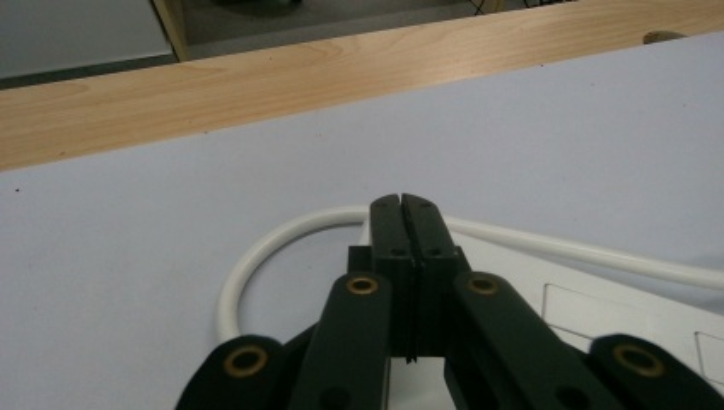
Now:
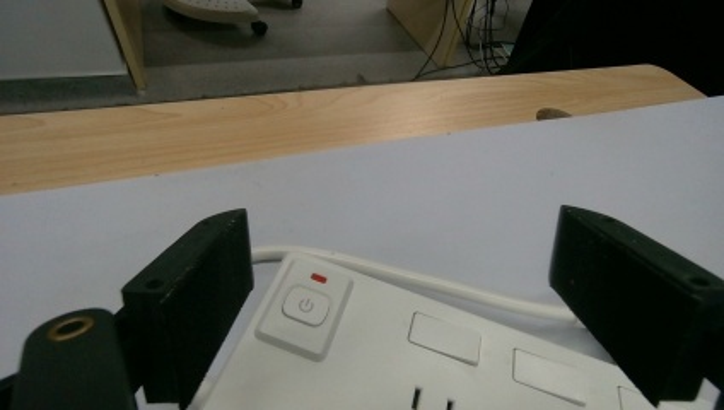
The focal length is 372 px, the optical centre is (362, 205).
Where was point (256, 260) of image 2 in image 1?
[328, 224]
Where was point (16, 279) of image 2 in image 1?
[65, 253]
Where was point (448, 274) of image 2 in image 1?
[566, 234]
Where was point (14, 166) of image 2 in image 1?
[60, 135]
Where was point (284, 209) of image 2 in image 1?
[354, 163]
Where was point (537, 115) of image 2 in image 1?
[643, 39]
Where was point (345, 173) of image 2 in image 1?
[422, 118]
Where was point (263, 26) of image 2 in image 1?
out of view
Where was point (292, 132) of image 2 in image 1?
[351, 79]
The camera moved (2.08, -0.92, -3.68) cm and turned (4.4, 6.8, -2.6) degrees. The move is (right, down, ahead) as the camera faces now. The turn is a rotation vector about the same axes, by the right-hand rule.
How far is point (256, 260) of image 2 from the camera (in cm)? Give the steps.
In image 1: (328, 224)
Lens distortion: small
Without the rotation = (328, 224) rotated by (-4.4, -6.8, 2.6) degrees = (281, 251)
Parallax in x = 281 − 256 = 25 px
Pixels from centre = 281 − 362 = -81 px
Depth = (focal length × move right − pixels from centre × move ahead) / parallax = (372 × 2.08 − (-81) × (-3.68)) / 25 = (773.76 − 298.08) / 25 = 475.68 / 25 = 19.0 cm
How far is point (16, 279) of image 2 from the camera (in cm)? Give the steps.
In image 1: (65, 253)
Lens distortion: small
Without the rotation = (65, 253) rotated by (-4.4, -6.8, 2.6) degrees = (-23, 273)
Parallax in x = -23 − 16 = -39 px
Pixels from centre = -23 − 362 = -385 px
Depth = (focal length × move right − pixels from centre × move ahead) / parallax = (372 × 2.08 − (-385) × (-3.68)) / (-39) = (773.76 − 1416.8) / (-39) = -643.04 / (-39) = 16.5 cm
